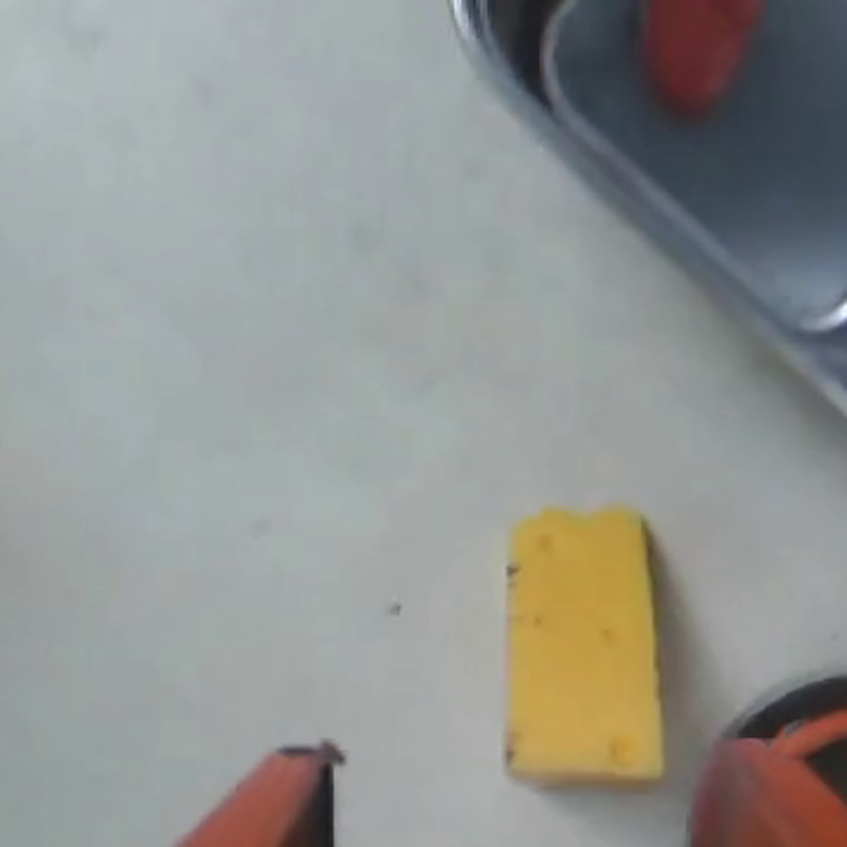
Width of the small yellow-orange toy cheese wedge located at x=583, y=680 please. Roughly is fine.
approximately 3 centimeters
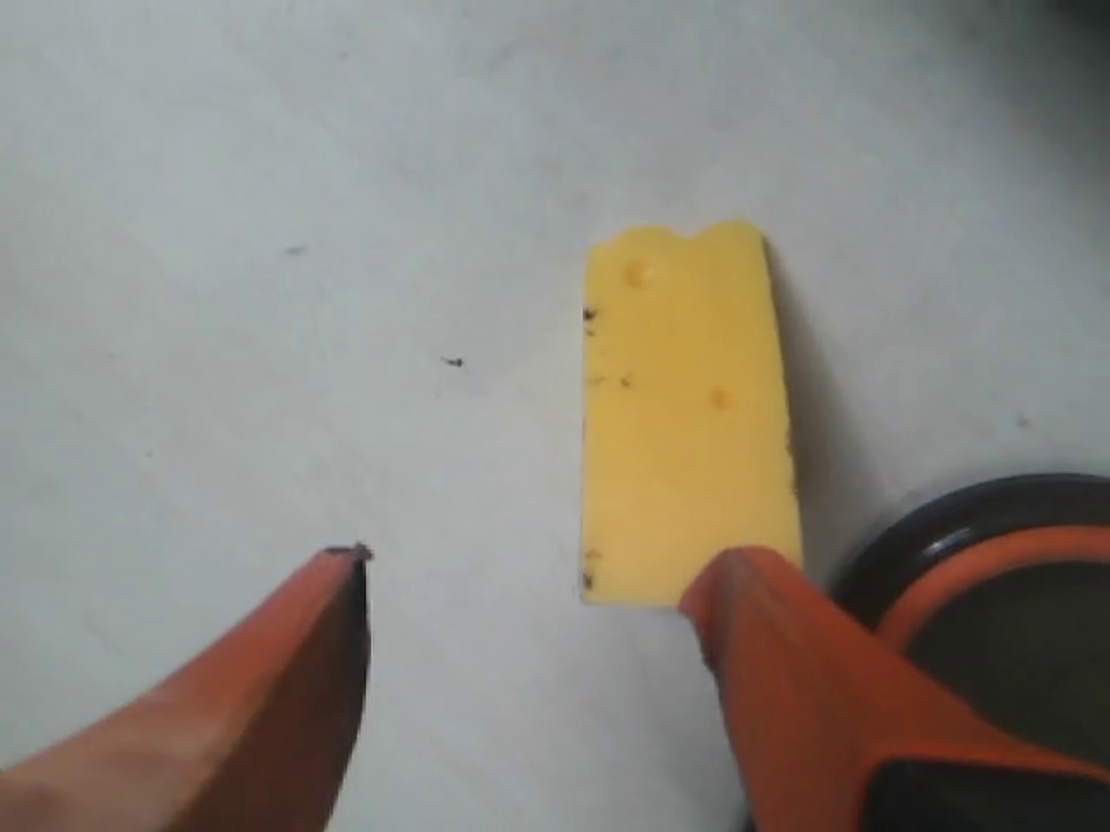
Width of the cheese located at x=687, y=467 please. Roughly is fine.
approximately 3 centimeters
